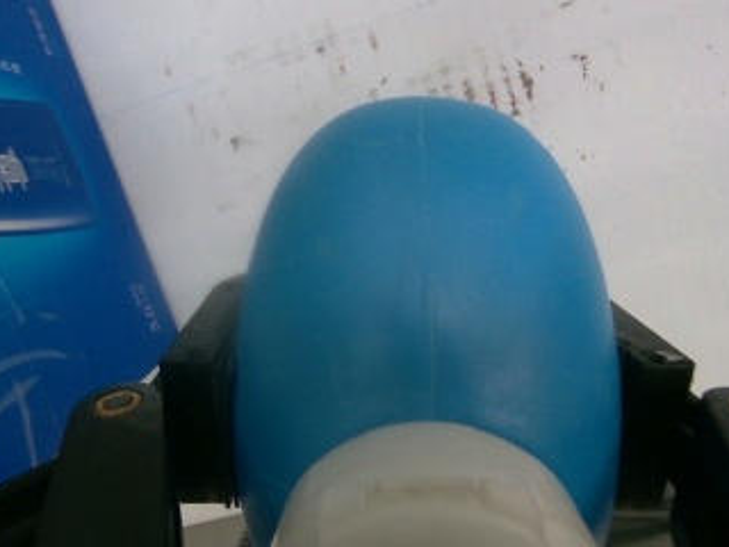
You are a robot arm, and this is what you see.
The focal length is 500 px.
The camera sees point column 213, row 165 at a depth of 12 in.
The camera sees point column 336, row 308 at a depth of 3 in.
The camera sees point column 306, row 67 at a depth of 12 in.
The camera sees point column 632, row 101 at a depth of 12 in.
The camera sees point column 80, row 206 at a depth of 10 in.
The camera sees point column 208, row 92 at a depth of 12 in.
